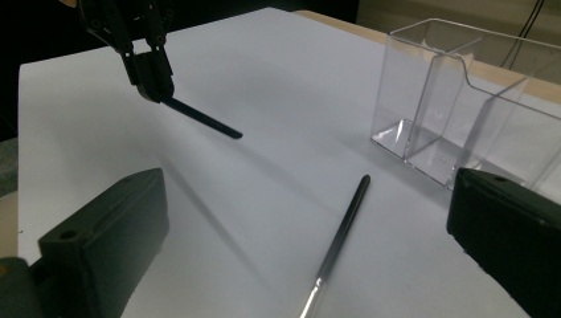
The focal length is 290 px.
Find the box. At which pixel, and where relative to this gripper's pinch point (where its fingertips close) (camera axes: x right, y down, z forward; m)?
[457,100], offset (0.110, -0.046, 0.079)

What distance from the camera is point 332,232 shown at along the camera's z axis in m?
0.20

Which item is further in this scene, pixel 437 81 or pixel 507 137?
pixel 437 81

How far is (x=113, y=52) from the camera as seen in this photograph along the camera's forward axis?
50.2cm

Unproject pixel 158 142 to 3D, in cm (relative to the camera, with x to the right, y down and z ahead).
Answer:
(-12.6, -1.7, 29.6)

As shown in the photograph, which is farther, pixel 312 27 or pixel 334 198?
pixel 312 27

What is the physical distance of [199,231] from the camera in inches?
8.30

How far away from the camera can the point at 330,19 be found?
0.65m

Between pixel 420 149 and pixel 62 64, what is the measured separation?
0.55m

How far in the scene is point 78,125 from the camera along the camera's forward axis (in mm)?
328

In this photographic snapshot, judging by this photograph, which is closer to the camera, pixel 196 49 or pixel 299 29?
pixel 196 49

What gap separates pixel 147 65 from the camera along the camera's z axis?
22.4 centimetres

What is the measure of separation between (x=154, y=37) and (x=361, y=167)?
0.669 feet

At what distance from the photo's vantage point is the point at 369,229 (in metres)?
0.20

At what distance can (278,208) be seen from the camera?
223 mm

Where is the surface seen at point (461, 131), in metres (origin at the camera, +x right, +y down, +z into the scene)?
(0.126, -0.019, 0.198)

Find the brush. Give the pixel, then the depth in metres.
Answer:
(340,232), 0.200 metres

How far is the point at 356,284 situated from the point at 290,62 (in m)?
0.34

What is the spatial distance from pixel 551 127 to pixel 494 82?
0.08m
